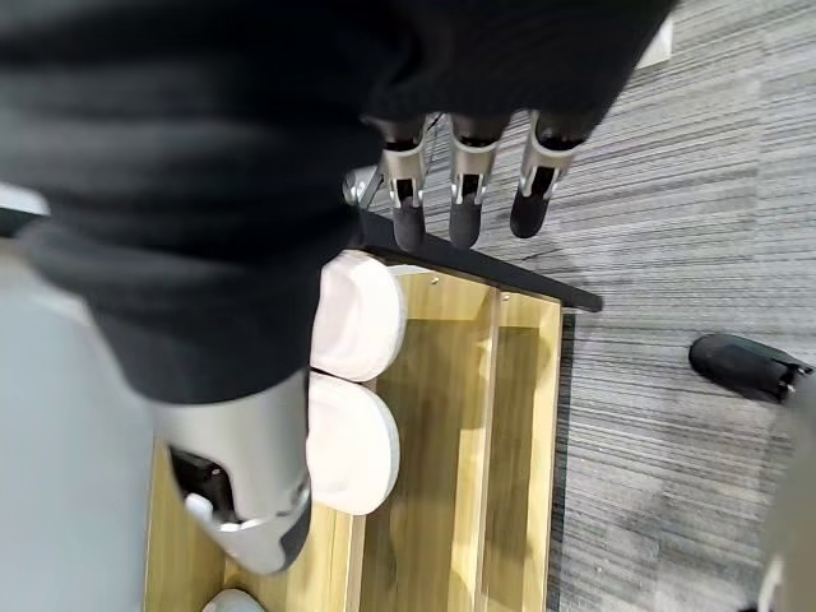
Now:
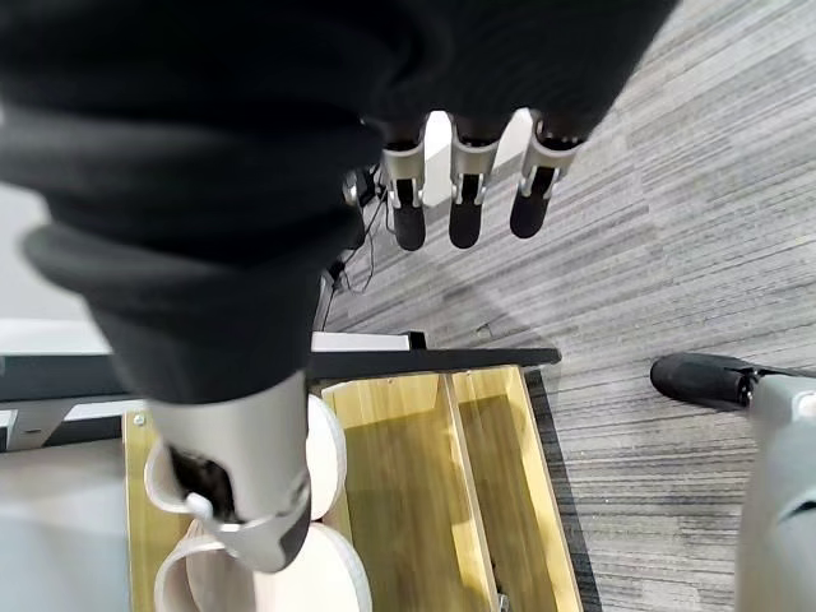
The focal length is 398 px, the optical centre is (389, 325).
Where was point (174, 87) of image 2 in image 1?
on the gripper
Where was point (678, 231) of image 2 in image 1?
[780, 205]
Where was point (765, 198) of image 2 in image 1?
out of view
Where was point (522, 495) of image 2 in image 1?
[523, 424]
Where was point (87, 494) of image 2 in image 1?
hidden
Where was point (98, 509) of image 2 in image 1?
hidden
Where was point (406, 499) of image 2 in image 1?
[420, 397]
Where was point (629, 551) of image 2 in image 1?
[605, 497]
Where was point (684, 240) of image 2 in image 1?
[782, 216]
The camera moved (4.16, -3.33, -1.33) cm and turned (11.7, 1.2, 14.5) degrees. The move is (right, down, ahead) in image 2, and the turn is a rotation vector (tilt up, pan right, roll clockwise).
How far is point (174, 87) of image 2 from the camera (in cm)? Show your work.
In image 1: it moves with the camera, so can't triangulate
Depth by eye: about 3.7 cm
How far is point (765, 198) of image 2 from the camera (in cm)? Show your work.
In image 1: out of view, so can't triangulate
Depth by eye: about 49.5 cm
